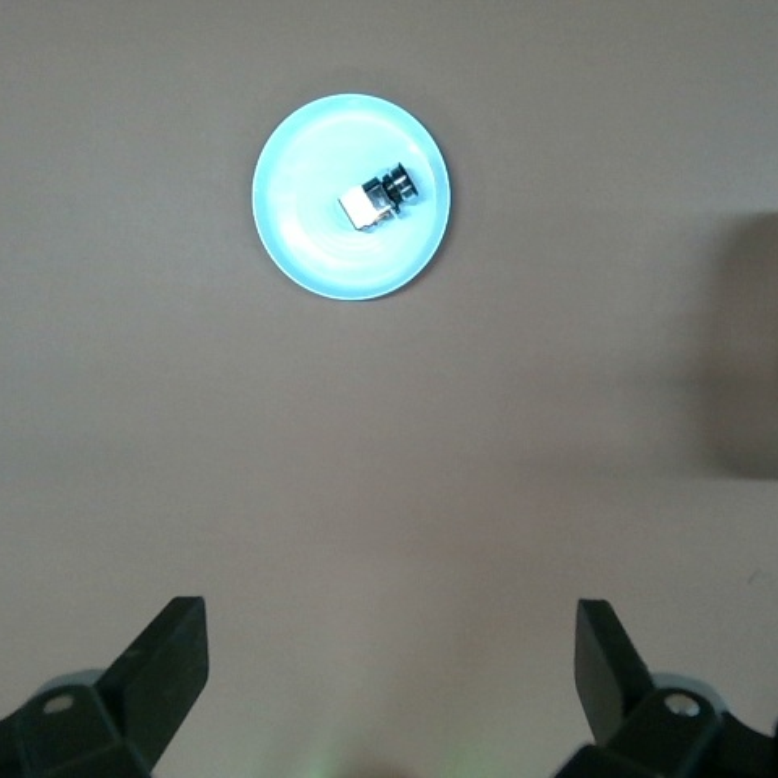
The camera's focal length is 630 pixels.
width of the blue plate	18.4 centimetres
estimated depth of the blue plate	58.2 centimetres
